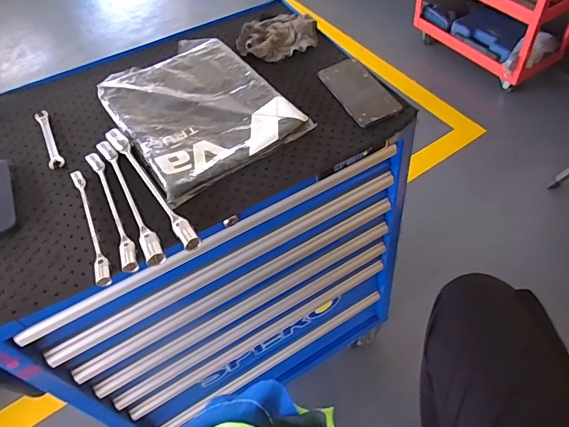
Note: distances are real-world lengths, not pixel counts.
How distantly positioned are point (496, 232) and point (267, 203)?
1.732 m

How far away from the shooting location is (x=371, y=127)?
0.669 metres

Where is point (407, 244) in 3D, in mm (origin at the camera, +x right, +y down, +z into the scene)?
(640, 152, 2254)

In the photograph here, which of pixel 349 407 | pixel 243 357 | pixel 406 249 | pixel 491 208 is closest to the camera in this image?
pixel 243 357

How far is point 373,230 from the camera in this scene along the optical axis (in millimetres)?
918

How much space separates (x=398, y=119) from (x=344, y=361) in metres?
0.885

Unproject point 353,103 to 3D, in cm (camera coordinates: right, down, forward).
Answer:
(11.4, -18.1, 70.0)

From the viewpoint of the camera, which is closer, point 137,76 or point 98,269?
point 98,269

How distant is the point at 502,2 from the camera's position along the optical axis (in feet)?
5.881

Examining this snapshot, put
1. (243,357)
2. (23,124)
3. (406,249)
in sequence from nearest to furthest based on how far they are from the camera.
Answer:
(23,124) < (243,357) < (406,249)

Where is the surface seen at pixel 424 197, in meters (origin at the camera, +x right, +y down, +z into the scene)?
(0.696, -0.083, 2.124)

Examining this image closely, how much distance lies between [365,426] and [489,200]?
1.219m

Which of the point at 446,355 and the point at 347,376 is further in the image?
the point at 347,376

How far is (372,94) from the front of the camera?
699mm

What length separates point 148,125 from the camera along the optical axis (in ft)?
2.307

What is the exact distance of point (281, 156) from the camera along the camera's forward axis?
2.167 feet

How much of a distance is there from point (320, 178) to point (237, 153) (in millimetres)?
128

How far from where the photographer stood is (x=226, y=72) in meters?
0.765

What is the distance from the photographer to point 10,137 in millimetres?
755

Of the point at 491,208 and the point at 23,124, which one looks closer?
the point at 23,124

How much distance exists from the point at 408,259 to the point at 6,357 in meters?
1.961

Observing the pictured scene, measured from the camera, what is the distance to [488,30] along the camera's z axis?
2.077 m

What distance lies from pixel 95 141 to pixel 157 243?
0.261 m
